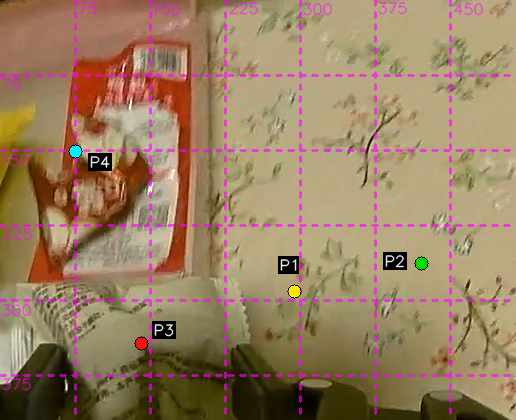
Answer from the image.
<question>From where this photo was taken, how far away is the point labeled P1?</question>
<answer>That's 10.2 in.</answer>
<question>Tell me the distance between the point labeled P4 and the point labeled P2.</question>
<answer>Roughly 6.7 in in a straight line.</answer>
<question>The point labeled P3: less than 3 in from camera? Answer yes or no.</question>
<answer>No.</answer>
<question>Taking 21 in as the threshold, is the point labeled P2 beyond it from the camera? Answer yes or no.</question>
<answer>No.</answer>
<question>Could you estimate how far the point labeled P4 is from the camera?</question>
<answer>Depth: 11.0 in.</answer>
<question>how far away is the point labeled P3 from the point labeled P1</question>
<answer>My estimate is 5.4 in.</answer>
